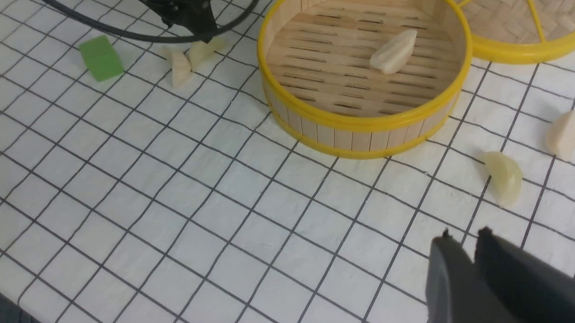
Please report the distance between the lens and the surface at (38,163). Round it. Approximately 0.49 m.
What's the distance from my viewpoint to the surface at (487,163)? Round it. Approximately 0.43 m.
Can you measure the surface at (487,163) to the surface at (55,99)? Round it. Approximately 0.50 m.
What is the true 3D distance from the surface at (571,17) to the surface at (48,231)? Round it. Approximately 0.63 m.
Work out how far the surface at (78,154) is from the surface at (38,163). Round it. Approximately 0.04 m.
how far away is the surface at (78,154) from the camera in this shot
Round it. Approximately 0.49 m.
